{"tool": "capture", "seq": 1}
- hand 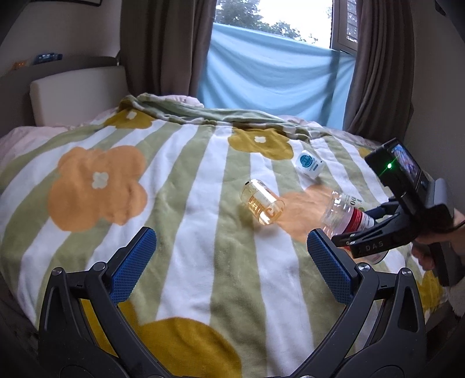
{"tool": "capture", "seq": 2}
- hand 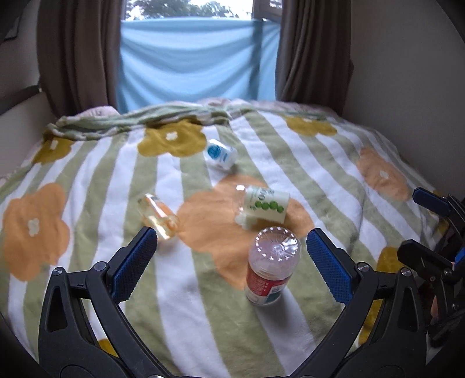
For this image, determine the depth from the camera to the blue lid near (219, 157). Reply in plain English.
From where the picture was taken, the blue lid near (219, 157) is about 19 inches away.
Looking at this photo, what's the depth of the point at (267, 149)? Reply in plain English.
Seen from the camera, the point at (267, 149) lies at a depth of 22 inches.
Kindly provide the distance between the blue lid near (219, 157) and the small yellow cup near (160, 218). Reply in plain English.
Measured point to point, the blue lid near (219, 157) and the small yellow cup near (160, 218) are 10 inches apart.
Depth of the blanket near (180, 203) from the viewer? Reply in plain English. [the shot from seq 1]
From the lens, the blanket near (180, 203) is about 14 inches away.
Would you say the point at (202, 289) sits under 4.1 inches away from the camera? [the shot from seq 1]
No
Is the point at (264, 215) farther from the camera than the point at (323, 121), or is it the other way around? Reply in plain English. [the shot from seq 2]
Comparing the point at (264, 215) with the point at (323, 121), the object at greater depth is the point at (323, 121).
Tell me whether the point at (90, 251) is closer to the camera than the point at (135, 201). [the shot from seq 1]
Yes
